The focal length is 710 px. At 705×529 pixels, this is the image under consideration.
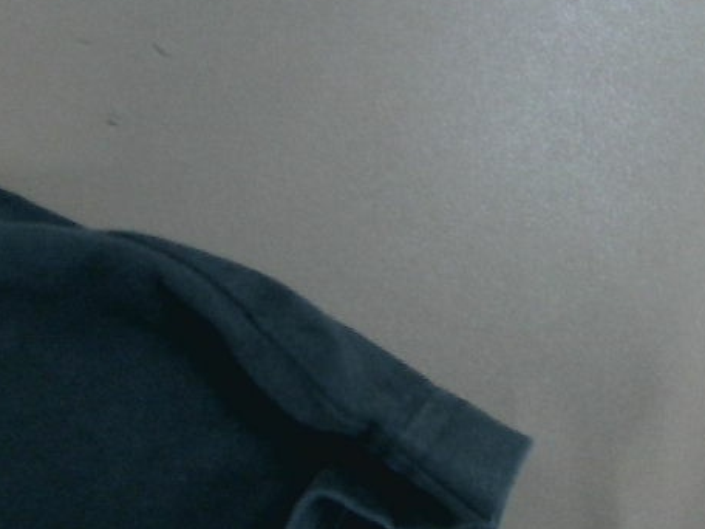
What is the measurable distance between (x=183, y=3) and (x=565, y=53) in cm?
9.9

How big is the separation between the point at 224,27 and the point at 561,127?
0.090 meters

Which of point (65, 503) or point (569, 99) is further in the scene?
point (569, 99)

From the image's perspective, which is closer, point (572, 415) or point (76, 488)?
point (76, 488)

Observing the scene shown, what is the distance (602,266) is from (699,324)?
0.097 ft

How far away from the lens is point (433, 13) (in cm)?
18.3

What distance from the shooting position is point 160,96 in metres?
0.175

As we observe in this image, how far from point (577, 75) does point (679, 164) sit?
0.036 meters

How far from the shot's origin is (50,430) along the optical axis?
0.504 feet

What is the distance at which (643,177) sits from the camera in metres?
0.184

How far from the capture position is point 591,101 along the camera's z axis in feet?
0.605

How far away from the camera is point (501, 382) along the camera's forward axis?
175mm

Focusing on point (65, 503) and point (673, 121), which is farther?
point (673, 121)

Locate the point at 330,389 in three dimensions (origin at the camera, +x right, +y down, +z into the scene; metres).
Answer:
(-0.005, 0.026, 0.150)

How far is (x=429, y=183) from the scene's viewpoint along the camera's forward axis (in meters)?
0.179

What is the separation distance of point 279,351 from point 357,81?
0.238ft

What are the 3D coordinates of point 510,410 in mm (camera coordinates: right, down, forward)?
(39, 36, 175)

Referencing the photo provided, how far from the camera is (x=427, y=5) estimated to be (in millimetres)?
183

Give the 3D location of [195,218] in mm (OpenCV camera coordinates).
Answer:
(-38, -11, 173)

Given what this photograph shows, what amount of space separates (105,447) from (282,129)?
0.273 feet

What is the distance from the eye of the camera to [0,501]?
0.152 meters
